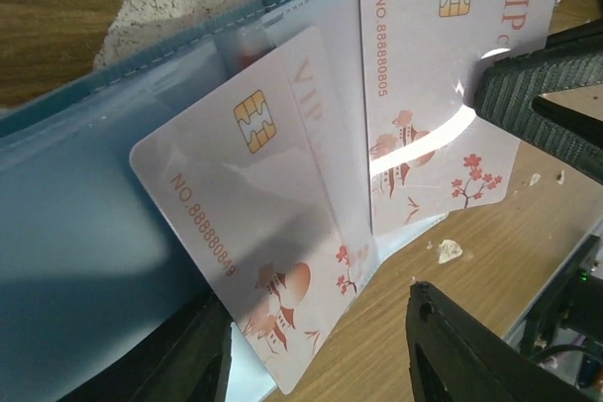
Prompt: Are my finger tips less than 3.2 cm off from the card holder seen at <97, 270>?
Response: No

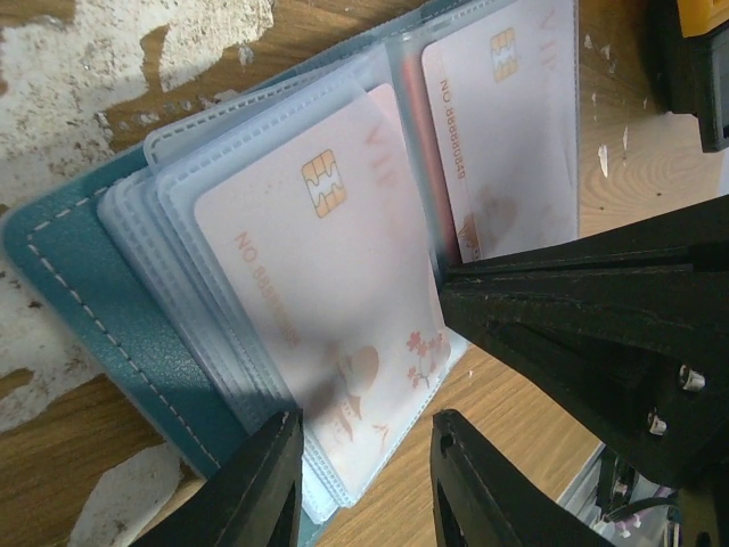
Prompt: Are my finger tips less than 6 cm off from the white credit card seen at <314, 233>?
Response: Yes

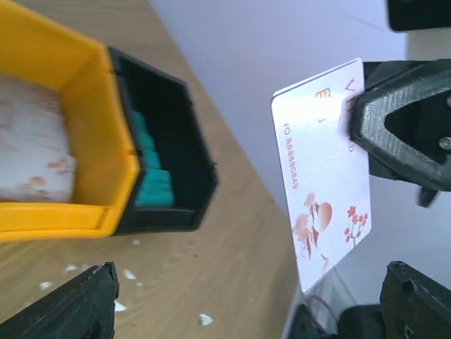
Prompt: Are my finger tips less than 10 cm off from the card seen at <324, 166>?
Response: Yes

